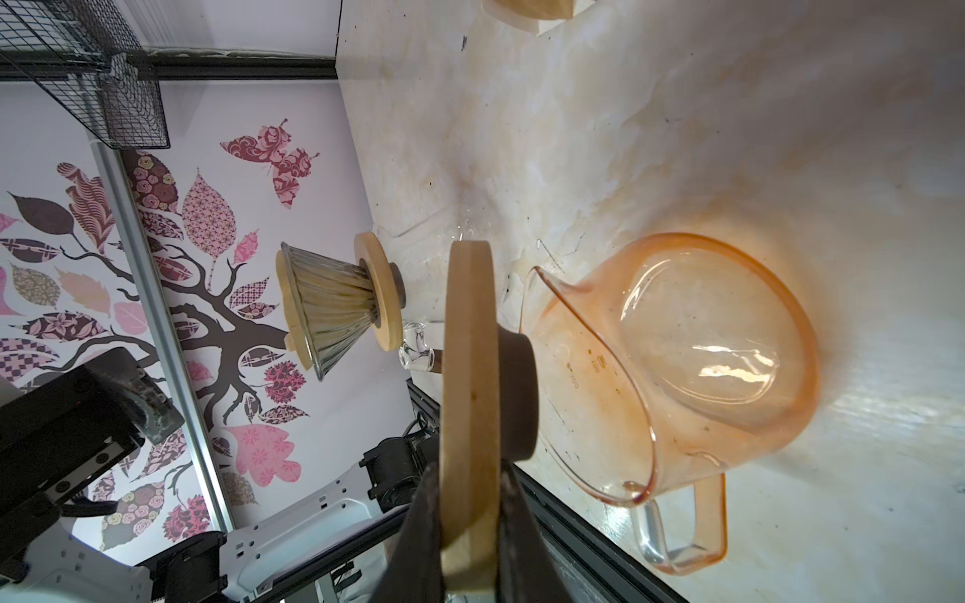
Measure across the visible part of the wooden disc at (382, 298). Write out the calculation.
Actual size ≈ 9.3 cm
Edges: (366, 232), (395, 348)
Size in the image = sqrt((395 - 366)^2 + (348 - 232)^2) = 120 px
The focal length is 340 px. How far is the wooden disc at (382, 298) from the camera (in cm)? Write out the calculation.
Depth = focal length * actual size / size in the image = 340 * 9.3 / 120 = 26.4 cm
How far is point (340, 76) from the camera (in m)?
0.738
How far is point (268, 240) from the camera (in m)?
0.753
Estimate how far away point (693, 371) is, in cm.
18.0
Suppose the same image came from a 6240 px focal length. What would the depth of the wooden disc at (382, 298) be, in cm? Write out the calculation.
Depth = focal length * actual size / size in the image = 6240 * 9.3 / 120 = 483.6 cm
